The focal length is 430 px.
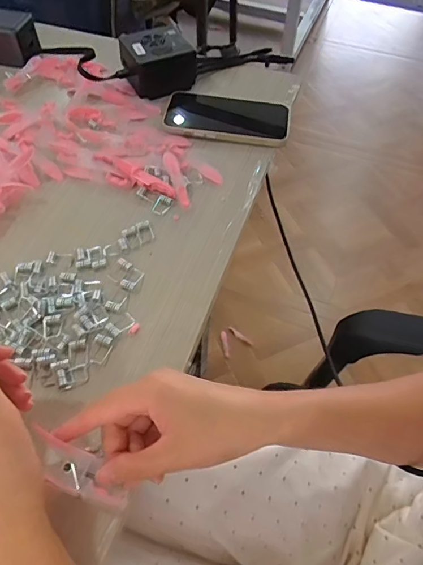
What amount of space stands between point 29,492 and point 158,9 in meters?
1.727

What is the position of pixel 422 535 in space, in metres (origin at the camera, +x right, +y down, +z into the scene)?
(0.177, 0.212, 0.363)

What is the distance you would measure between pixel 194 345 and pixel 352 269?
1.054m

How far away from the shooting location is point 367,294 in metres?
1.277

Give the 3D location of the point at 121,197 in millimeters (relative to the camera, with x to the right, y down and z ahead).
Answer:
(-92, -87, 441)

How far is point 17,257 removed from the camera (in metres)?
0.393

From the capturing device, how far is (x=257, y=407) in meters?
0.276

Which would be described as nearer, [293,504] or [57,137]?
[293,504]

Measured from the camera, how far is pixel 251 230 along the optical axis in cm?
129.1

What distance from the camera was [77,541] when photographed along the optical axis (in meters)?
0.274

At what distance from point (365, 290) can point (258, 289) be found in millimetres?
319

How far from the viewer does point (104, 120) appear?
494mm

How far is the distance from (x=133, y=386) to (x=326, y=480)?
0.231 m

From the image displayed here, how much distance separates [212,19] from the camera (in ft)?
5.857

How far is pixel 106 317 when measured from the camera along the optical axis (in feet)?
1.182

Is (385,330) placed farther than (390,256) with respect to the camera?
No

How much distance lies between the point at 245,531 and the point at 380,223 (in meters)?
1.217

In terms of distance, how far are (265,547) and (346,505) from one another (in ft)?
0.273

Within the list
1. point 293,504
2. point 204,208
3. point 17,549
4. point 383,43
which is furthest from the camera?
point 383,43

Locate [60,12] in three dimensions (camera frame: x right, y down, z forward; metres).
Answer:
(-0.484, -0.865, 1.389)

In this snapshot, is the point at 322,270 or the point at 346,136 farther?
the point at 346,136

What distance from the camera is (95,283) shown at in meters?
0.378

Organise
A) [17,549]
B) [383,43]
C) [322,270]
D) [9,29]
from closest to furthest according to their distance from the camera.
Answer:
[17,549] → [9,29] → [322,270] → [383,43]
